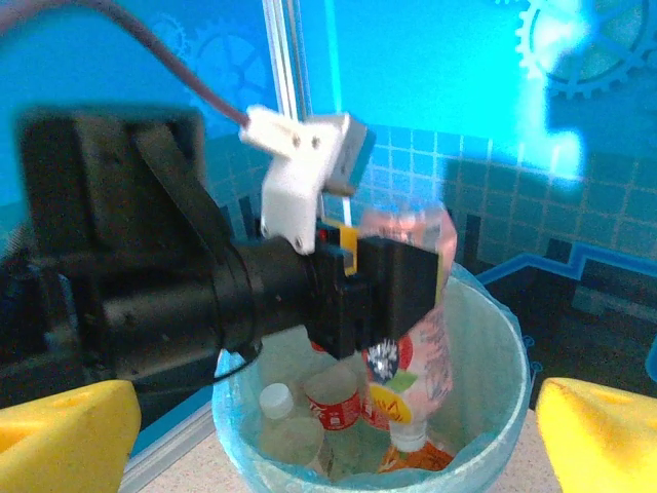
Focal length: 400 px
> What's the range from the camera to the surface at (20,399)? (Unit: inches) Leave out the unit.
5.5
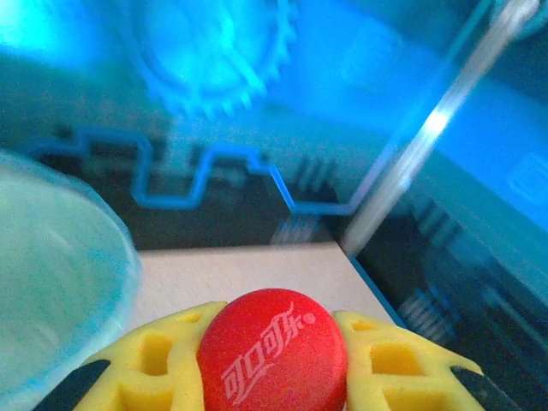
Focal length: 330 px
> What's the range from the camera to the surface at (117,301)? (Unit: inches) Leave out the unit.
12.2
